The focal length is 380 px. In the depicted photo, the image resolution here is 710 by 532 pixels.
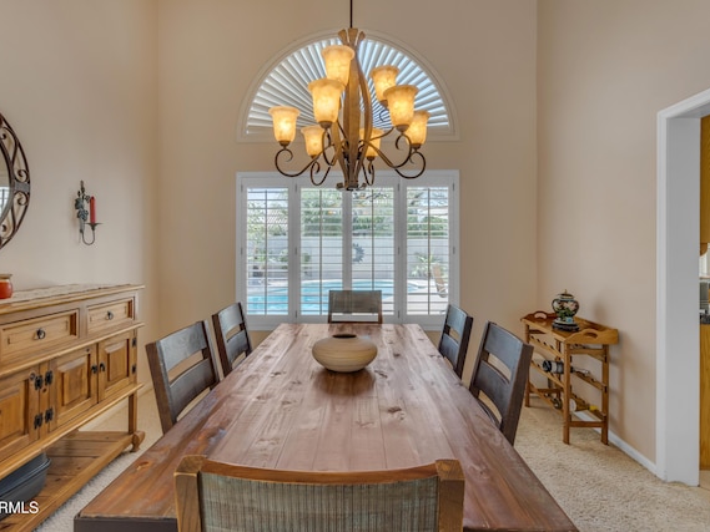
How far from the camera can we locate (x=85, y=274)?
8.99 ft

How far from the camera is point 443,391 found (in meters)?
1.45

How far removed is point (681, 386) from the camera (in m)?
2.18

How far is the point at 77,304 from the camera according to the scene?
2.01 meters

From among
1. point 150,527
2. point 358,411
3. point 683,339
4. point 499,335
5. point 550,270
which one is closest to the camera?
point 150,527

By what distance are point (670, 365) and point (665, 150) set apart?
121 centimetres

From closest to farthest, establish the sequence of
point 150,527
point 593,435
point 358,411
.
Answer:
point 150,527 → point 358,411 → point 593,435

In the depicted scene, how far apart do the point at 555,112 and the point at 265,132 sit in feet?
8.52

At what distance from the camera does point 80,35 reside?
267cm

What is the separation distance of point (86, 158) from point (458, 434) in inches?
120

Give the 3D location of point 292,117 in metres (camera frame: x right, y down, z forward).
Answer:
(-0.33, -0.77, 1.99)

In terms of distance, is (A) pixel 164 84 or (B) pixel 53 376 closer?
(B) pixel 53 376

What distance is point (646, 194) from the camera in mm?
2340

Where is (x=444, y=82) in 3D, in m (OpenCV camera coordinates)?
(0.84, -1.71, 3.61)

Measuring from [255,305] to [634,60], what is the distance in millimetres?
3398

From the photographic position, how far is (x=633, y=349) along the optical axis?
2.45 metres

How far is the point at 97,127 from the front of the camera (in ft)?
9.37

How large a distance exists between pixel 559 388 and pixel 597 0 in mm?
2950

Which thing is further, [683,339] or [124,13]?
[124,13]

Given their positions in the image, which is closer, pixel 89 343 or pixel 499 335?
pixel 499 335

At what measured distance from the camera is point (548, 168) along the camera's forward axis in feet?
11.3

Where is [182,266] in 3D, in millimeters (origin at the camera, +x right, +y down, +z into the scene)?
(-1662, 1, 3673)

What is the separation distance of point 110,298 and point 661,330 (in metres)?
3.21
